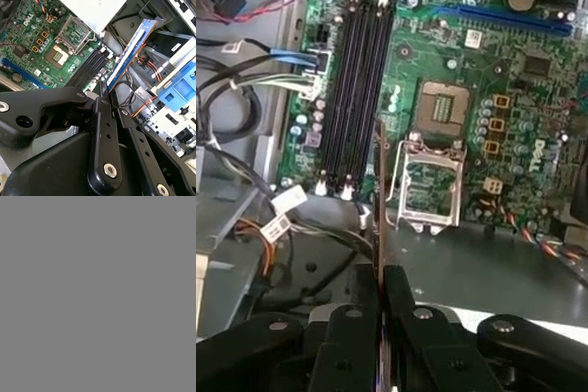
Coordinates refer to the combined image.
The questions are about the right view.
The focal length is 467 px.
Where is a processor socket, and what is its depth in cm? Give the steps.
Location: (432, 102)
Edge pixels: (437, 134), (445, 84)
Span in pixels = √((445 − 437)² + (134 − 84)²) = 51 px
True span ≈ 4.0 cm
Distance = focal length × true span / span in pixels = 467 × 4.0 / 51 = 36.6 cm
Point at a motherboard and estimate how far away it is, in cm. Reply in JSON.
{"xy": [485, 61], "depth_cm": 36.5}
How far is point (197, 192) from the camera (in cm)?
32.7
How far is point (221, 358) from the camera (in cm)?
9.4
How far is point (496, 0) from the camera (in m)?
0.360
